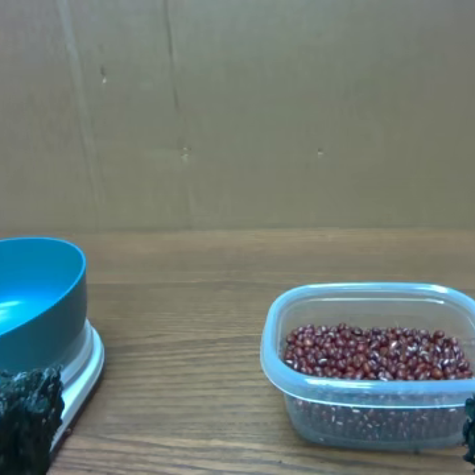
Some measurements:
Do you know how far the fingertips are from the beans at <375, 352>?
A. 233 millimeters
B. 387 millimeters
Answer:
A
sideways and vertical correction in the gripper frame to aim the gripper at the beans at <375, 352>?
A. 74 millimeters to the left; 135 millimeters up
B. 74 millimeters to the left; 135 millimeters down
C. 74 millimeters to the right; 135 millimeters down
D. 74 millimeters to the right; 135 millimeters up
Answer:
C
